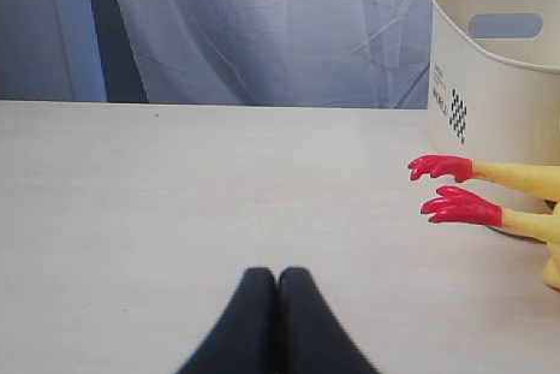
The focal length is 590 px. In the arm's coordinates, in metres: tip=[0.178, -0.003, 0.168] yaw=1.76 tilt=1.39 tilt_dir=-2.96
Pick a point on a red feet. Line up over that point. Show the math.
Red feet: at (457, 205)
Going straight down, the gripper lands: below the picture
Offset right in the picture ≈ 0.111 m
Offset up in the picture ≈ 0.200 m
Picture right, in the arm's axes = (cos(yaw), sin(yaw)) = (cos(1.76), sin(1.76)) = (-0.188, 0.982)
Picture up, in the arm's axes = (-sin(yaw), cos(yaw)) = (-0.982, -0.188)
Move = offset right · picture right + offset up · picture up = 0.111 · (-0.188, 0.982) + 0.200 · (-0.982, -0.188) = (-0.217, 0.071) m
Goal = tip + move = (0.178, -0.003) + (-0.217, 0.071) = (-0.039, 0.068) m
Length of the move = √((-0.217)² + 0.071²) = 0.228 m
Lined up already (within 0.02 m)? 0.228 ≥ 0.02, so no
